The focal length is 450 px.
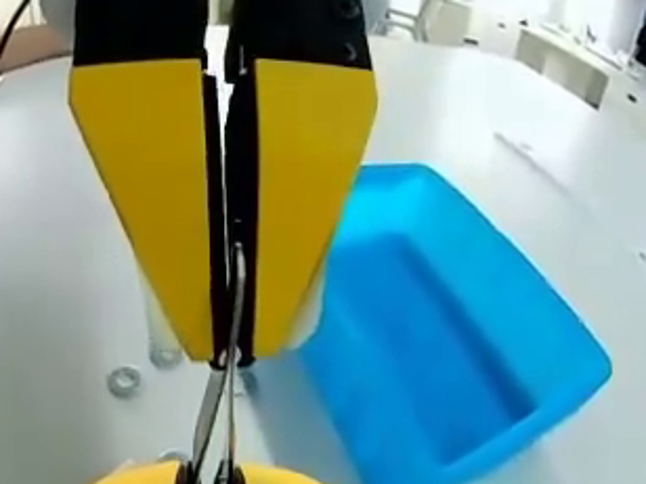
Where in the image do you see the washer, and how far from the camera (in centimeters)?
(124, 380), 16.9 centimeters

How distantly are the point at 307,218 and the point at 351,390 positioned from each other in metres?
0.110

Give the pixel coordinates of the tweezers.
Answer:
(210, 420)

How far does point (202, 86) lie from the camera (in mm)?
61

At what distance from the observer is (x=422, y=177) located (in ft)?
0.868

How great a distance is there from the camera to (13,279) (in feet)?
0.642

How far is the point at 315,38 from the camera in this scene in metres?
0.068

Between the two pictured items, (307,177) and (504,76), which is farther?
(504,76)

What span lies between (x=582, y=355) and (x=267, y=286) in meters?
0.177

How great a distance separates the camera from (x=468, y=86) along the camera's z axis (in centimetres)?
66.7

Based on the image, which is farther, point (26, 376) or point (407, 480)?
point (26, 376)

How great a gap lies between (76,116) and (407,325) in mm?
201

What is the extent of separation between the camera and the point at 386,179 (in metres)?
0.254

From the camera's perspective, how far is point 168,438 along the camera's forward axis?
0.155m

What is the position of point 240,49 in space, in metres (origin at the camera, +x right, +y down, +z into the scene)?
(-0.012, -0.032, 0.068)

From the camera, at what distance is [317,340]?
18.1cm

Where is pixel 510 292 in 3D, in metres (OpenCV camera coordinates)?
(0.099, 0.024, 0.215)

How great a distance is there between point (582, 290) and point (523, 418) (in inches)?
5.94

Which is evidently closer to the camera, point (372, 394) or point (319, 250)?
point (319, 250)
